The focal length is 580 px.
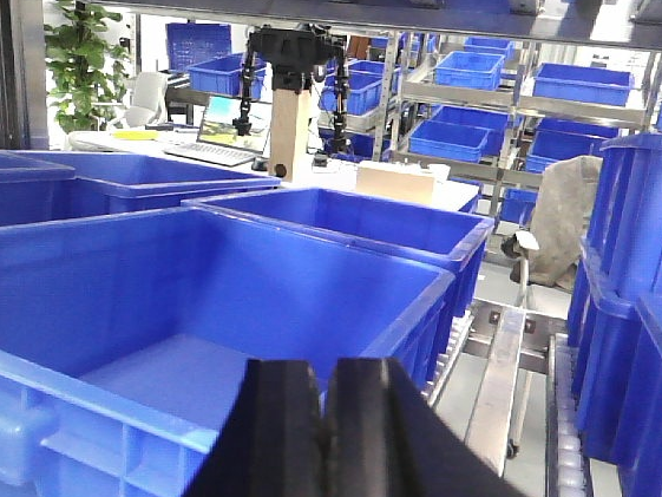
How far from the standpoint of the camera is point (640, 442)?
20.11 inches

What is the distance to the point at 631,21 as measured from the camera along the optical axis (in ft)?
2.47

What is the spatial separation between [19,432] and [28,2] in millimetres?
995

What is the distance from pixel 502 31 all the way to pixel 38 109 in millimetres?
802

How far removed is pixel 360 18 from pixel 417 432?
2.997 ft

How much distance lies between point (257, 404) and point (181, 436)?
11.1cm

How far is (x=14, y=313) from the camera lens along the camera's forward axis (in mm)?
429

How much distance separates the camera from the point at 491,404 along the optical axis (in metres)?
0.67

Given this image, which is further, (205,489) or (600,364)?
(600,364)

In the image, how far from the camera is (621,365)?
59.5cm

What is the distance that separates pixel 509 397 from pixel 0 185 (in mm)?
614

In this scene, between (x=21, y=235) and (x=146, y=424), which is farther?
(x=21, y=235)

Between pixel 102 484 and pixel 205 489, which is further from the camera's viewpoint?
pixel 102 484

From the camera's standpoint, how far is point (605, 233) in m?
0.76

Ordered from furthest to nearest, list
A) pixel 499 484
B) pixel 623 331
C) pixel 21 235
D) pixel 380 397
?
pixel 623 331 → pixel 21 235 → pixel 380 397 → pixel 499 484

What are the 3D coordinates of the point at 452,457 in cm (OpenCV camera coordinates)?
(1.7, 3.0, 8.5)

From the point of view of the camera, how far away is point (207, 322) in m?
0.67

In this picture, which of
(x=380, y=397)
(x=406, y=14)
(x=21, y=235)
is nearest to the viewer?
(x=380, y=397)

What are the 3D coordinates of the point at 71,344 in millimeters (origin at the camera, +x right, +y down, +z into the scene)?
(-222, 82, 499)

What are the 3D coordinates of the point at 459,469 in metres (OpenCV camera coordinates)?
(0.018, 0.030, 0.082)

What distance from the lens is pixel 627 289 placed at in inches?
23.58

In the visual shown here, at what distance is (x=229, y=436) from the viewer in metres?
0.09

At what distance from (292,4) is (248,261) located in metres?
0.51
